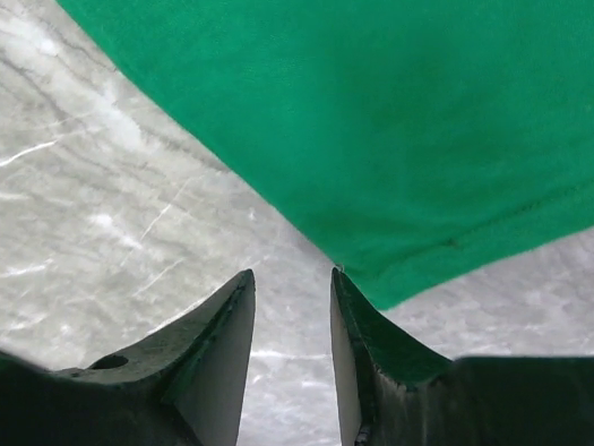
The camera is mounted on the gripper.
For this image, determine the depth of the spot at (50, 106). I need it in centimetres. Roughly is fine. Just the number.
14
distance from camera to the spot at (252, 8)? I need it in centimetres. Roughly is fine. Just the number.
11
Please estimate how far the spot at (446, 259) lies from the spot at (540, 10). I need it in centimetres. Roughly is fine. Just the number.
9
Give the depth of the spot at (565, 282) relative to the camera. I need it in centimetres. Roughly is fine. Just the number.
19
